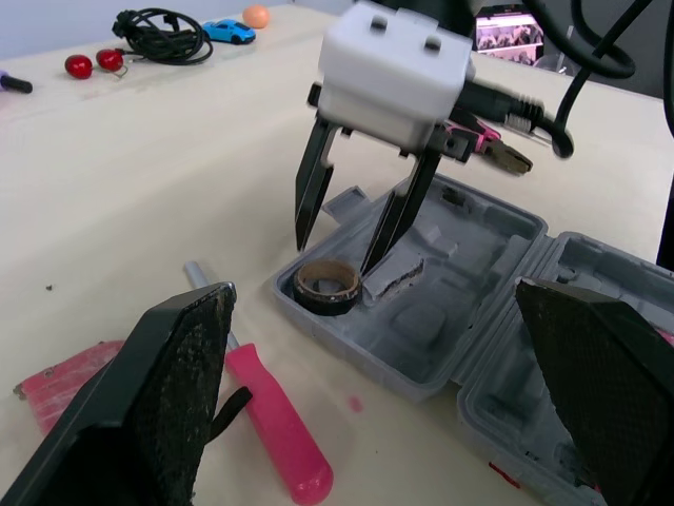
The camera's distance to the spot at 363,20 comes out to 13.5 cm.
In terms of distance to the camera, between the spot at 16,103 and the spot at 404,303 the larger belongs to the spot at 16,103.
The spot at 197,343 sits 7.7 cm from the camera.
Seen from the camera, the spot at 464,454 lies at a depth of 19.4 cm.
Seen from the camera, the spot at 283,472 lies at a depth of 17.7 cm.
